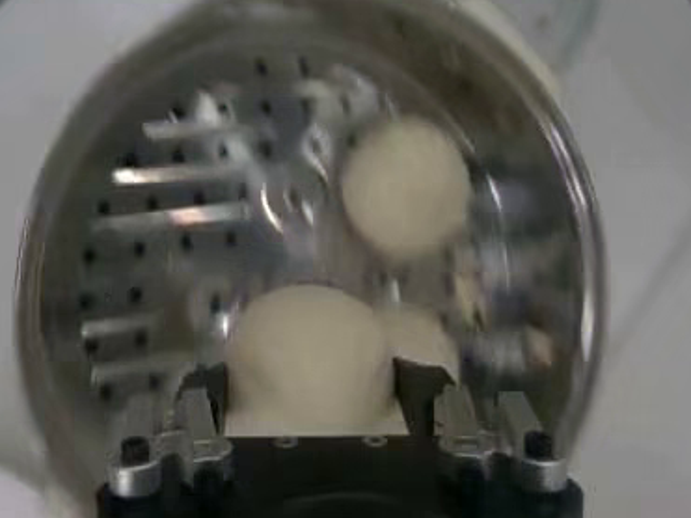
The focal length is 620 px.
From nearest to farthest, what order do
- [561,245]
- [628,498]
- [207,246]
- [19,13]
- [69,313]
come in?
1. [69,313]
2. [207,246]
3. [561,245]
4. [19,13]
5. [628,498]

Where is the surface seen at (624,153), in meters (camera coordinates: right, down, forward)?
(0.277, -0.106, 0.636)

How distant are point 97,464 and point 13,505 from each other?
6.72 inches

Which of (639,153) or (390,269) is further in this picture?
(639,153)

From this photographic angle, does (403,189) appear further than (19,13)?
No

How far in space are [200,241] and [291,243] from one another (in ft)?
0.168

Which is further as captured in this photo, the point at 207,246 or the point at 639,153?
the point at 639,153

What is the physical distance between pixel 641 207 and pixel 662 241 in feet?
0.139

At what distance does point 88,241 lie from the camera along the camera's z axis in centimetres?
29.6

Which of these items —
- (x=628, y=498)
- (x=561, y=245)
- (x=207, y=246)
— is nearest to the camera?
(x=207, y=246)

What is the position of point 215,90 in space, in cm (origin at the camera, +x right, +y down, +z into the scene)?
(-7.1, -9.1, 32.3)

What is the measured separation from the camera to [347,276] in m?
0.355

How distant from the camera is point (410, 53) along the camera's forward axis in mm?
349

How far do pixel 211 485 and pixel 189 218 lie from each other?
0.646 feet

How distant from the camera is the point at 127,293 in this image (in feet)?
1.006

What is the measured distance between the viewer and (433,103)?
1.224 ft

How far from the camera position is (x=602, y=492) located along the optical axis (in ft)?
1.999

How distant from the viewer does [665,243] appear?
65.5 cm

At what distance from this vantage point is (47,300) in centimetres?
27.4

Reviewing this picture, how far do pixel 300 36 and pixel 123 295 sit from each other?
17.1 cm

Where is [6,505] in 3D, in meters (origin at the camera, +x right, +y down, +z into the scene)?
(-0.228, 0.166, 0.395)

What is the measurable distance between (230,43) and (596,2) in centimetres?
45.5

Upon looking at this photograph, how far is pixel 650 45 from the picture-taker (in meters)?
0.655
